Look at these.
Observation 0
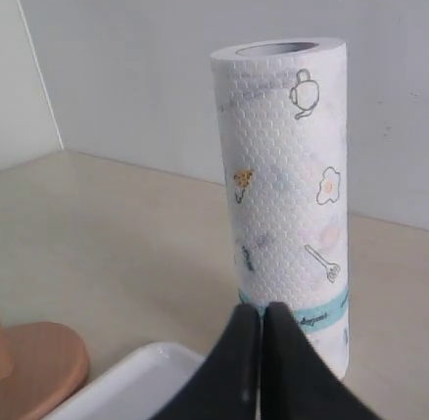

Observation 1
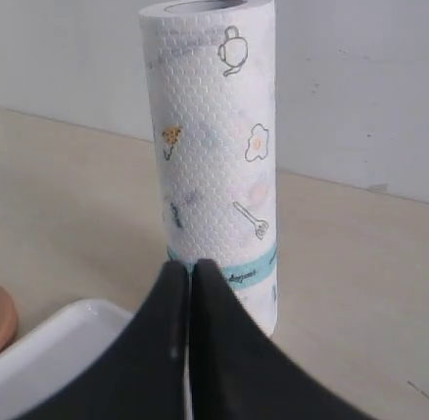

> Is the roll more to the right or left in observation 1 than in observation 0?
left
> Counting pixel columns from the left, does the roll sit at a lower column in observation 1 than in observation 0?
yes
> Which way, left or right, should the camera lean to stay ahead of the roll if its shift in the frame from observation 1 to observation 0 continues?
right
